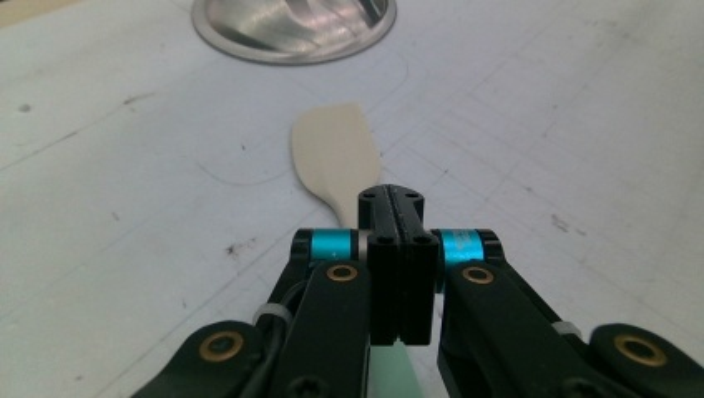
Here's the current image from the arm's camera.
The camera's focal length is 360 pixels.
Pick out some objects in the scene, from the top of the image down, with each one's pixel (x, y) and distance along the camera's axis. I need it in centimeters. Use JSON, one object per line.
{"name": "silver metal bowl", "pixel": [281, 32], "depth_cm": 24.1}
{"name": "beige spatula", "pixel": [334, 151], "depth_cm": 18.7}

